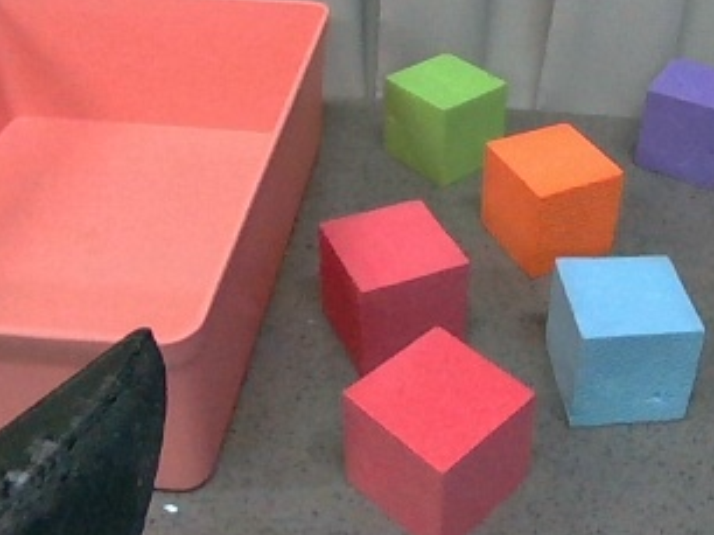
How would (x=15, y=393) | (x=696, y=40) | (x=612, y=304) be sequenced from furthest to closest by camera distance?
1. (x=696, y=40)
2. (x=612, y=304)
3. (x=15, y=393)

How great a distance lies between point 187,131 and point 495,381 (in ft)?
1.20

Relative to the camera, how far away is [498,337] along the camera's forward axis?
20.05 inches

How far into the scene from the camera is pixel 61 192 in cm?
62.3

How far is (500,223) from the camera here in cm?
56.5

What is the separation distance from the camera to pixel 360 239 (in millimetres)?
480

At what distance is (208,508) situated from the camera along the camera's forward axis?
0.42 meters

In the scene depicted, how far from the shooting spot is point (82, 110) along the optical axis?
2.261ft

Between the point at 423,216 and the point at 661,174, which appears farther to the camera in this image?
the point at 661,174

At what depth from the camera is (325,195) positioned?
2.041ft

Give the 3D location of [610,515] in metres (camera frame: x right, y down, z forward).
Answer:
(0.114, 0.110, 0.415)

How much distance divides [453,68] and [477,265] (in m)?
0.15

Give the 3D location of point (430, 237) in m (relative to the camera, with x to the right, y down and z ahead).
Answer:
(0.039, -0.016, 0.482)

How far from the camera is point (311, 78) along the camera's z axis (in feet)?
1.90

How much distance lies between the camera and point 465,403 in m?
0.39

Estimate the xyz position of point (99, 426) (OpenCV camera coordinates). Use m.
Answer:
(-0.023, 0.014, 0.087)

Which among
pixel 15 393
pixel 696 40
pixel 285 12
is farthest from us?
pixel 696 40

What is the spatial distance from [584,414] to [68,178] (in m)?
0.38

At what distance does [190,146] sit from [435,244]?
257 millimetres

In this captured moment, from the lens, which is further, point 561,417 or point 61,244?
point 61,244

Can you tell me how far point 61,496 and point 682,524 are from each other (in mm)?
381

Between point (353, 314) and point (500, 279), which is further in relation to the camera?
point (500, 279)

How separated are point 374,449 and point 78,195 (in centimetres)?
31.3
